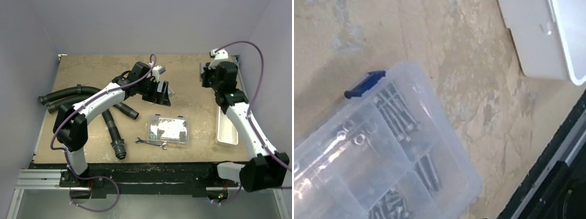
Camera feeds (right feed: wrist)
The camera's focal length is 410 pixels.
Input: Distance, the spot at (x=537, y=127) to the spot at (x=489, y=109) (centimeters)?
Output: 8.5 centimeters
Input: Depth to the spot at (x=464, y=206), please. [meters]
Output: 0.345 meters
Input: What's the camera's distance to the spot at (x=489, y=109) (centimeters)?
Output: 42.7 centimeters
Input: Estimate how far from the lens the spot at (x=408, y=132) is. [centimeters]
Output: 31.0 centimeters
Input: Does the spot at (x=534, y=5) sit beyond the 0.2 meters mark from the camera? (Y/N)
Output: Y
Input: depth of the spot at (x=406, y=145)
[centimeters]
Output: 30.9 centimeters
